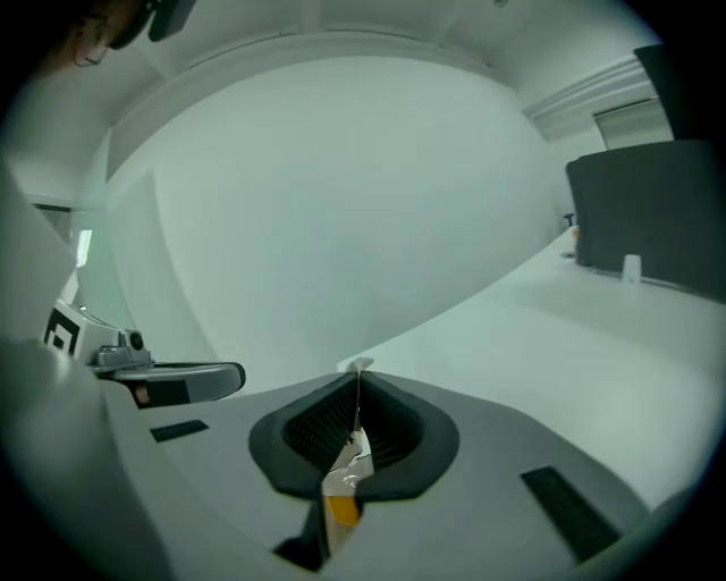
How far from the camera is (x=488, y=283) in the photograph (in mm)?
1212

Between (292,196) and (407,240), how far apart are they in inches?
29.20

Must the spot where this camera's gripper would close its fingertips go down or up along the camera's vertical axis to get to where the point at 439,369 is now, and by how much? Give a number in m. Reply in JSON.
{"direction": "down", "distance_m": 0.073}

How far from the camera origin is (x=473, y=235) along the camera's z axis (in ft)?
3.690

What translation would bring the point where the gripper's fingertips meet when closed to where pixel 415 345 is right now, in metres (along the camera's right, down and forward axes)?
(0.109, 0.060, 0.203)

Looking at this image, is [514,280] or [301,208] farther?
[301,208]

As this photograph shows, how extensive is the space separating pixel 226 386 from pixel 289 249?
914mm

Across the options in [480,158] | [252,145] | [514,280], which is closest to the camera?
[514,280]

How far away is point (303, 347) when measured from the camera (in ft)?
3.324

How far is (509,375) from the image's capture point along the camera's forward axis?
0.544ft

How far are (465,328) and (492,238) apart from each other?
1314 millimetres

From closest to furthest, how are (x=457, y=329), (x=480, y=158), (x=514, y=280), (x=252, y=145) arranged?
(x=457, y=329) < (x=514, y=280) < (x=252, y=145) < (x=480, y=158)

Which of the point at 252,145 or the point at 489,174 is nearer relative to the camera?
the point at 252,145

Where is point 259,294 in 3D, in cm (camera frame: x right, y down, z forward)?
(-60.7, 4.6, 92.0)

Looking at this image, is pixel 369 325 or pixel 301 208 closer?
pixel 301 208

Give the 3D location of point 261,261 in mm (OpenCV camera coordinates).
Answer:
(-580, -145, 898)

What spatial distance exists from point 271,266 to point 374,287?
0.623m

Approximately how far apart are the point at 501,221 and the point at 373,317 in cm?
134.3

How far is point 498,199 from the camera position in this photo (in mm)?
1135

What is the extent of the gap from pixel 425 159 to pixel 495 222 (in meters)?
0.761

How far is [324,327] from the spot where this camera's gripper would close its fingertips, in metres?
0.961

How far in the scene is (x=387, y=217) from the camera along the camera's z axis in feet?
3.268

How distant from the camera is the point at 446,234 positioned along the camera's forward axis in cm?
108.1

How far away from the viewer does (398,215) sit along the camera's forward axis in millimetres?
1006

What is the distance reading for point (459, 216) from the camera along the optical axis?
108.4 centimetres

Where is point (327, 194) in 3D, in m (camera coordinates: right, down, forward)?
(-0.203, -0.535, 0.915)

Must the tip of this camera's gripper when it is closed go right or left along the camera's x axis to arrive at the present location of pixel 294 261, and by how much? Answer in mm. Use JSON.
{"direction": "left", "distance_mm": 380}
